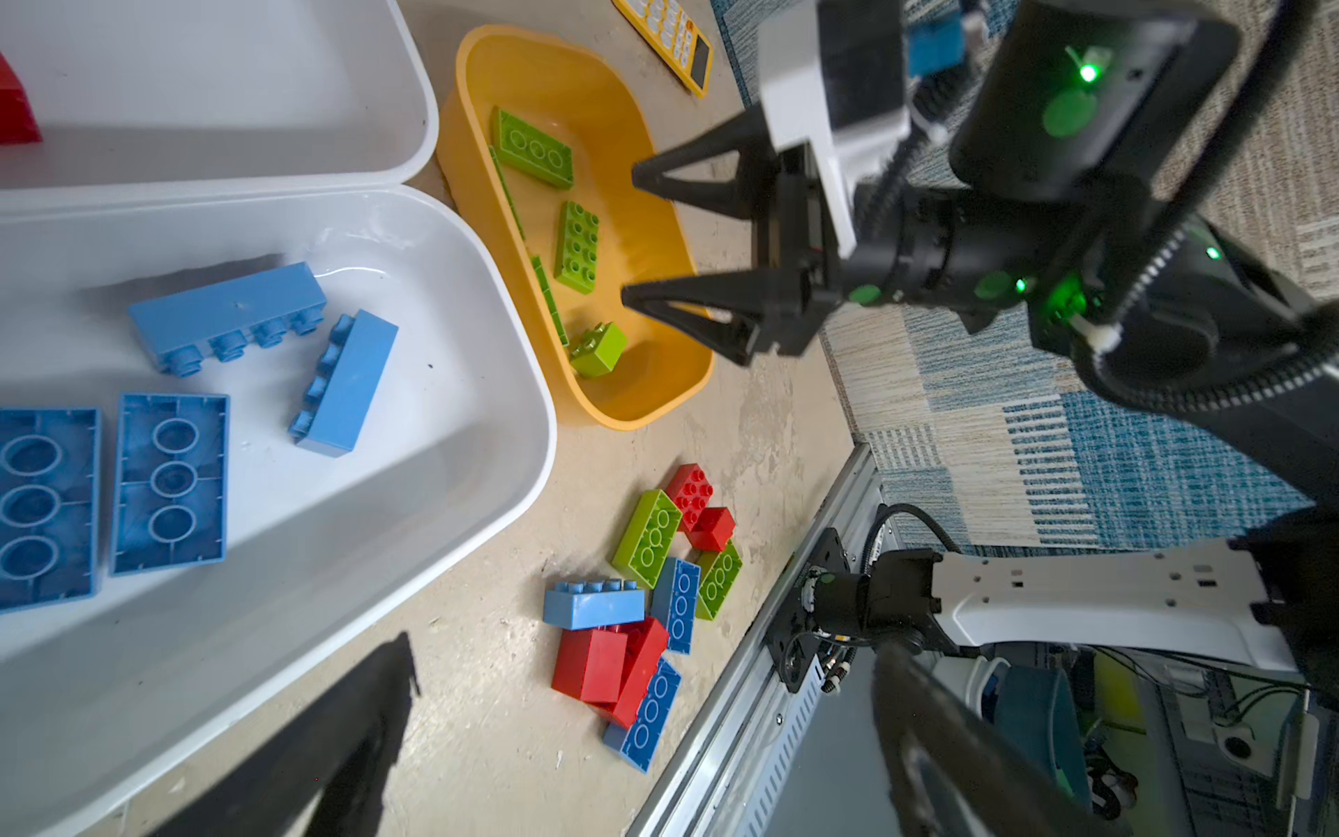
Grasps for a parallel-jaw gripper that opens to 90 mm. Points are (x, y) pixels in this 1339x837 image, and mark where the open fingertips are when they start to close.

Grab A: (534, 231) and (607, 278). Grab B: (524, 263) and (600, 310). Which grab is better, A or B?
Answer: A

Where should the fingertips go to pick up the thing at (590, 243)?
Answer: [[545, 229], [600, 258]]

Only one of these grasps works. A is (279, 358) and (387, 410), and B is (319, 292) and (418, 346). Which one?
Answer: A

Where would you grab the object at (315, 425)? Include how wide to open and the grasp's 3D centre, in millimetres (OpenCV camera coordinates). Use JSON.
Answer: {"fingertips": [[281, 366], [384, 405]], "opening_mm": 47, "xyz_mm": [-156, -9, 237]}

